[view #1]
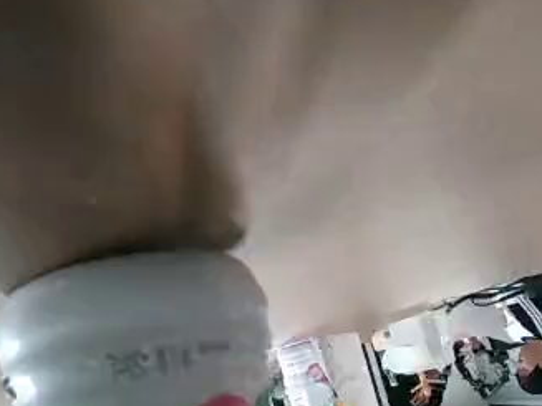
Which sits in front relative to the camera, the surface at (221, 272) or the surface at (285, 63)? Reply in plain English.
The surface at (285, 63) is closest.
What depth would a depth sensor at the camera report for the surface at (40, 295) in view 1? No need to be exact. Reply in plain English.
0.12m.
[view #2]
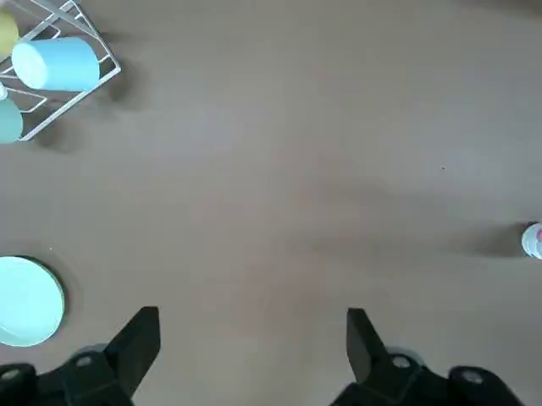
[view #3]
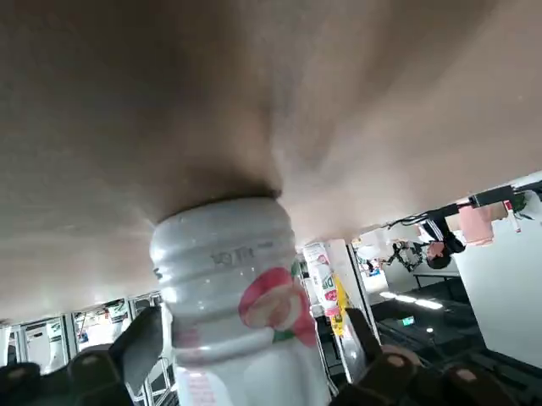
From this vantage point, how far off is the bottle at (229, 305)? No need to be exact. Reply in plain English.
Maybe 0.12m.
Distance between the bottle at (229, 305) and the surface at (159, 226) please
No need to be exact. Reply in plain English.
Roughly 0.04m.
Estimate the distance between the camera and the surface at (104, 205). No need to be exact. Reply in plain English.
The camera is 0.10m from the surface at (104, 205).
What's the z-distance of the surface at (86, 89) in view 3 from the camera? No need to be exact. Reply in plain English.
Depth: 0.05m.
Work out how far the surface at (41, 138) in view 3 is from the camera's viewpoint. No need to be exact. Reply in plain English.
Looks like 0.05m.
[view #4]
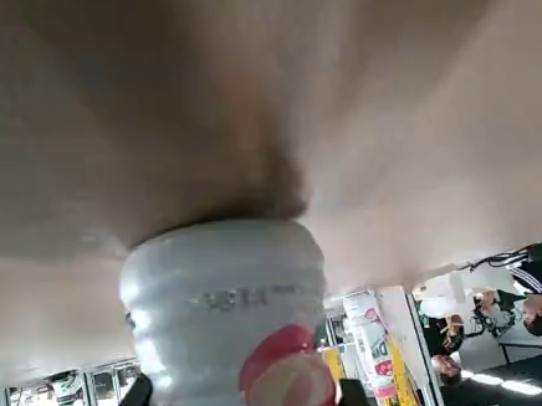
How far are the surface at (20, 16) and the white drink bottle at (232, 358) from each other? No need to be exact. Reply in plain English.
Around 0.08m, point to point.
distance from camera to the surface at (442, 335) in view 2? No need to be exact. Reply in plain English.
0.63m.
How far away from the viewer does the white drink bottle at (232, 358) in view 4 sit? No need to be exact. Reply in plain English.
The depth is 0.11m.
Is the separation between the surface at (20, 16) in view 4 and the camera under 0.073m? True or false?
True.
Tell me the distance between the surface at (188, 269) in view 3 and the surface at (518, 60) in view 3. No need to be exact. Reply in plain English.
Around 0.11m, point to point.
